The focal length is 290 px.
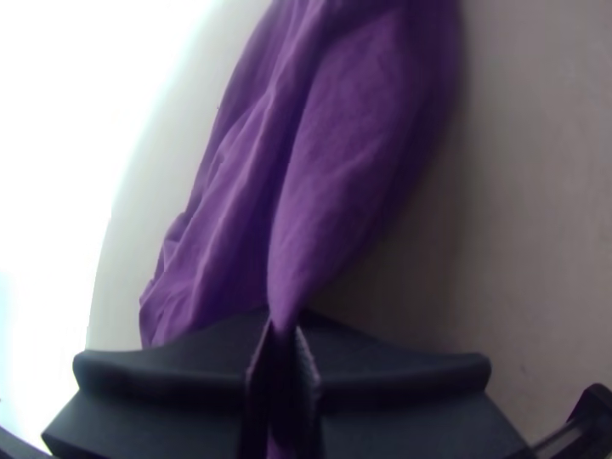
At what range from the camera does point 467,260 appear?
103mm

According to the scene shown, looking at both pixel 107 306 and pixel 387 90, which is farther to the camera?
pixel 107 306

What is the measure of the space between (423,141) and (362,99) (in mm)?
34

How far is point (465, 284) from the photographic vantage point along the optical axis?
0.333 feet

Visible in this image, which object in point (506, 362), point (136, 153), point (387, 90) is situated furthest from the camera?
point (136, 153)

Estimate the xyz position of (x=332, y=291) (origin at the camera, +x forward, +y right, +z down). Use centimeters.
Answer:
(13.5, 1.3, 2.9)

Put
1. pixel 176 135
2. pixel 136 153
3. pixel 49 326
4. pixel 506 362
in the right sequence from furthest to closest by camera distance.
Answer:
pixel 49 326 → pixel 136 153 → pixel 176 135 → pixel 506 362

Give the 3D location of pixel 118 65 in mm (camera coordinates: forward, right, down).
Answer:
(414, -352, -323)

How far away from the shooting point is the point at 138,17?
1.335 ft

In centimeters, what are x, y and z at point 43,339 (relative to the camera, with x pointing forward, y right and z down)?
(37.6, -51.7, 22.1)

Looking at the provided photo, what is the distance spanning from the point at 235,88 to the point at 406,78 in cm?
13.6

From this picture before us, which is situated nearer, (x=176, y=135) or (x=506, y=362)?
(x=506, y=362)

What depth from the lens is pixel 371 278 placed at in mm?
125

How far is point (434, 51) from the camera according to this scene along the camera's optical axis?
122 millimetres

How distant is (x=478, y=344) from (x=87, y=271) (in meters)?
0.605

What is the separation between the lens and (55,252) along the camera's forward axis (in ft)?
1.293

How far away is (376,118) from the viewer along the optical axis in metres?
0.112

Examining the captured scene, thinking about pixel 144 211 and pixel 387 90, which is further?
pixel 144 211

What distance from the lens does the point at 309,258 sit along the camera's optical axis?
101mm

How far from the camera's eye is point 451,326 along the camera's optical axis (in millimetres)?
101

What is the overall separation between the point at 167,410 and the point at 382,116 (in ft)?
0.390

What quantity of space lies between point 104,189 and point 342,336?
556 millimetres

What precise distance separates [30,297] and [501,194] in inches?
26.04
